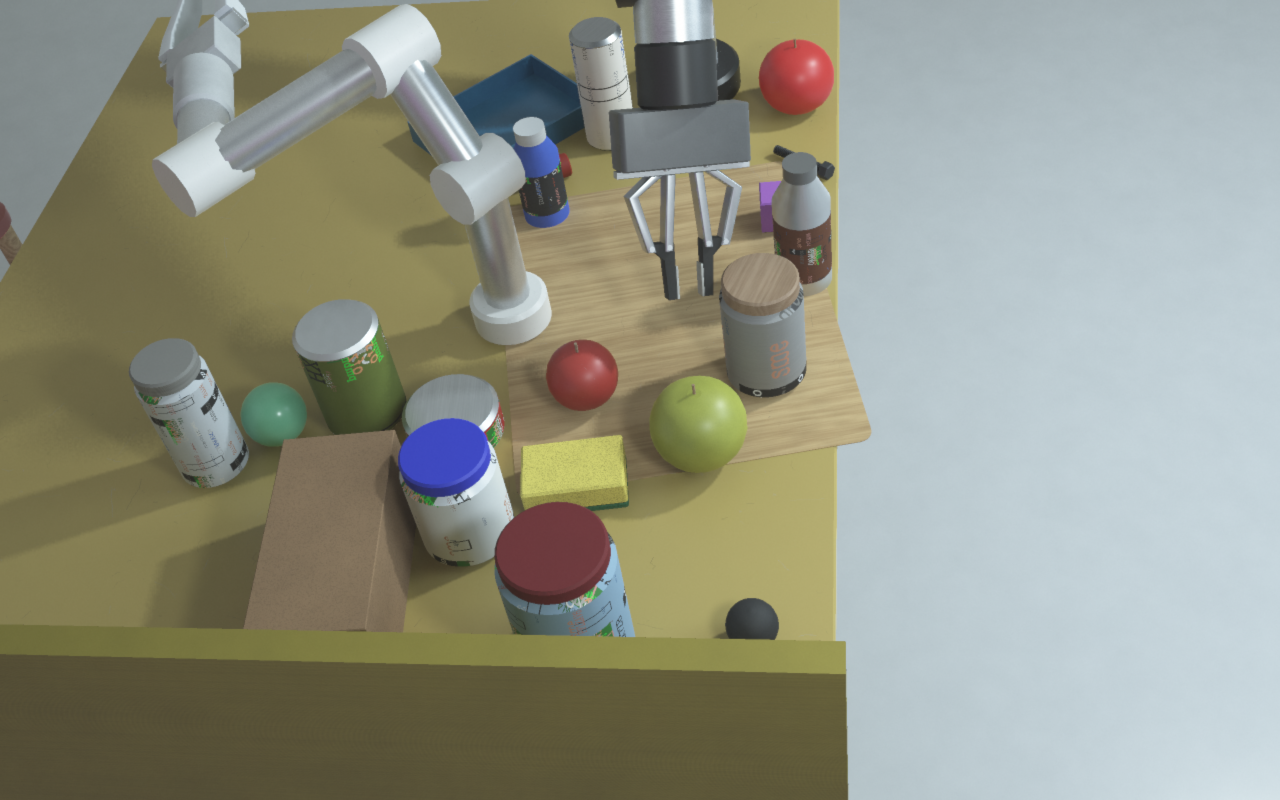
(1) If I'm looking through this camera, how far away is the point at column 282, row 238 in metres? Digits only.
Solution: 1.441
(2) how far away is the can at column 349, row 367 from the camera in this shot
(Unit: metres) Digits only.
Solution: 1.163
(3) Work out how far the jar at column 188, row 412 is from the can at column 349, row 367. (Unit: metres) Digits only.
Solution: 0.135
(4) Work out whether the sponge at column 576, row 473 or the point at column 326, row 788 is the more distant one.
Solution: sponge at column 576, row 473
